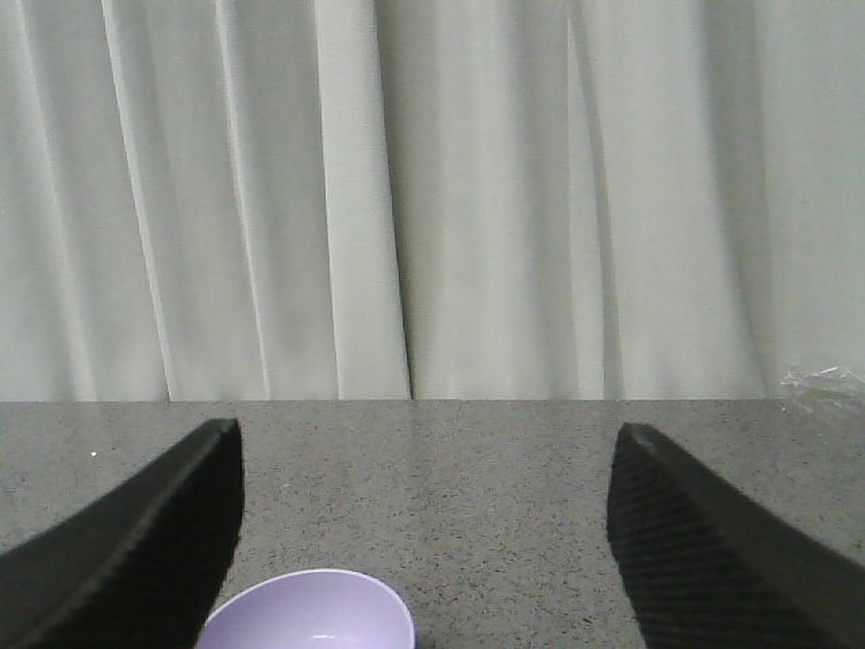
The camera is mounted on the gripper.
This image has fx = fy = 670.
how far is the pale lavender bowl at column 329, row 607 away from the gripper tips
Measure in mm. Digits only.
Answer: 371
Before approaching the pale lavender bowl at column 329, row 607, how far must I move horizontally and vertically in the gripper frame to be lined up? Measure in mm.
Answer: left by 65 / down by 274
